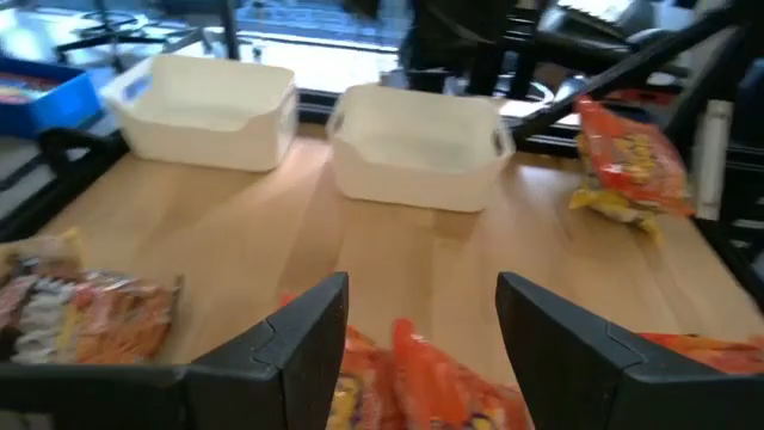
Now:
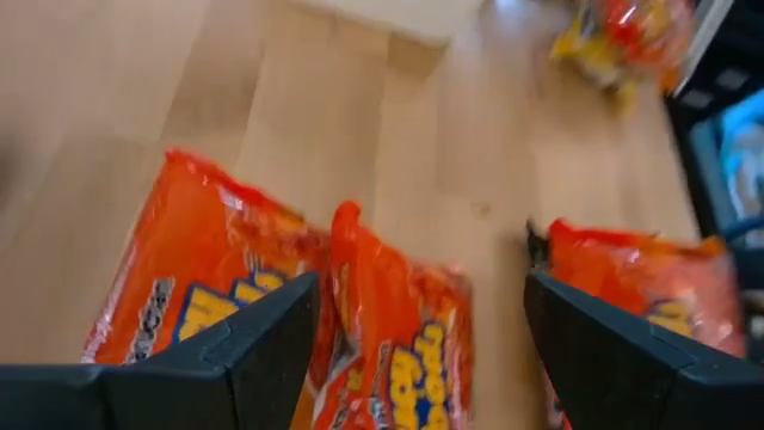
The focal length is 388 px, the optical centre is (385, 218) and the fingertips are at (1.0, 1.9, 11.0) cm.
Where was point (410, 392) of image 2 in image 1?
out of view
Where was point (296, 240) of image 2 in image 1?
[367, 354]
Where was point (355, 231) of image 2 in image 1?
[407, 336]
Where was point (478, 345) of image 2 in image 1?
out of view
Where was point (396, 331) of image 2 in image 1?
[445, 412]
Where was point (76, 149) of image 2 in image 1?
[222, 303]
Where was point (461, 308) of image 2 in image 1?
[512, 411]
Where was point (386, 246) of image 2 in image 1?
[433, 348]
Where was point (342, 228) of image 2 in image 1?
[397, 336]
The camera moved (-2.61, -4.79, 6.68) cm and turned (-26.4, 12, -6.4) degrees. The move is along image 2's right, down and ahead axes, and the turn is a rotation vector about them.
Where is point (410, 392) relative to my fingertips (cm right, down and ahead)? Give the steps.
Same point in image 1: out of view, so can't triangulate
Estimated depth ~ 17.3 cm
Right of the camera = (x - centre x) * depth / focal length = (410 - 385) * 17.3 / 388 = 1.1 cm
Down from the camera = (y - centre y) * depth / focal length = (392 - 218) * 17.3 / 388 = 7.8 cm
From the fingertips = (right, down, depth) - fingertips = (1.1, 7.8, 17.3) - (1.0, 1.9, 11.0) = (0.1, 5.9, 6.3) cm
If I closed now, would that point be between the fingertips? no
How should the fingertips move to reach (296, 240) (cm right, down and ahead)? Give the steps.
Same point in image 1: (367, 354)
Lens distortion: small
Without the rotation = (367, 354) rotated by (26.4, -12, 6.4) degrees = (280, 163)
Parallax in y = 163 - 240 = -77 px
Pixels from centre = 163 - 218 = -55 px
Depth = (focal length * move down - pixels from centre * move ahead) / parallax = (388 * (-4.79) - (-55) * 6.68) / (-77) = (-1858.52 - (-367.4)) / (-77) = -1491.12 / (-77) = 19.4 cm
Right of the camera = (x - centre x) * depth / focal length = (296 - 385) * 19.4 / 388 = -4.5 cm
Down from the camera = (y - centre y) * depth / focal length = (240 - 218) * 19.4 / 388 = 1.1 cm
From the fingertips = (right, down, depth) - fingertips = (-4.5, 1.1, 19.4) - (1.0, 1.9, 11.0) = (-5.5, -0.8, 8.4) cm
If I closed now, would that point be between the fingertips? no
